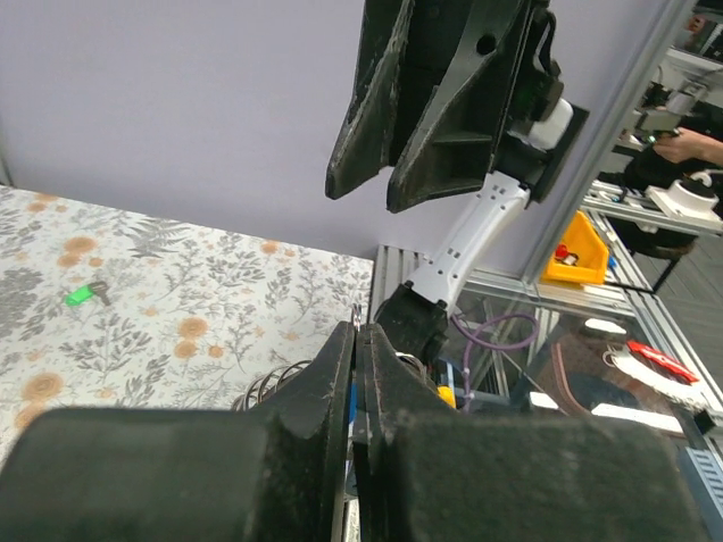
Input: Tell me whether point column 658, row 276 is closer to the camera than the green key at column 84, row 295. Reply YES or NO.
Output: NO
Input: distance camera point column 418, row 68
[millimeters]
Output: Roughly 214 mm from the viewpoint.
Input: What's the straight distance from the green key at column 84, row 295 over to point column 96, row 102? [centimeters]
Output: Roughly 34.4 cm.
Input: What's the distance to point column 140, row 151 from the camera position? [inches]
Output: I'd estimate 31.1 in.
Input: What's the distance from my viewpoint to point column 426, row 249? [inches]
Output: I'd estimate 34.1 in.
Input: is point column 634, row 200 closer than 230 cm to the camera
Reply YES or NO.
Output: YES
